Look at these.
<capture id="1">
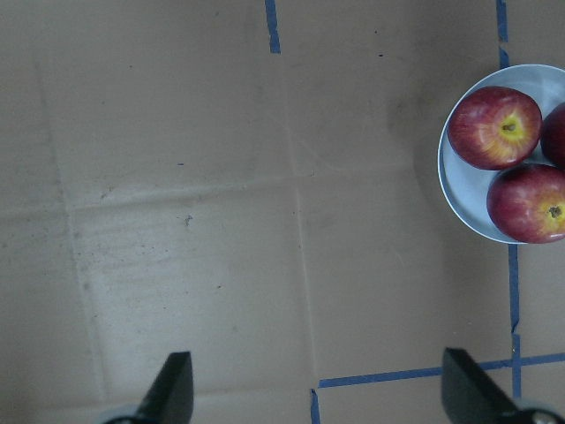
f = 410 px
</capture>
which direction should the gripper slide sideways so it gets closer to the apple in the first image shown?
Right

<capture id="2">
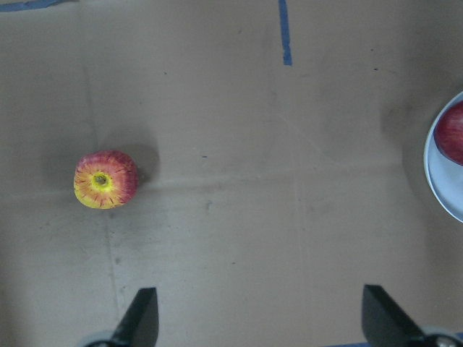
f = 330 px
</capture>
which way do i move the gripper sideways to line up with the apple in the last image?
Left

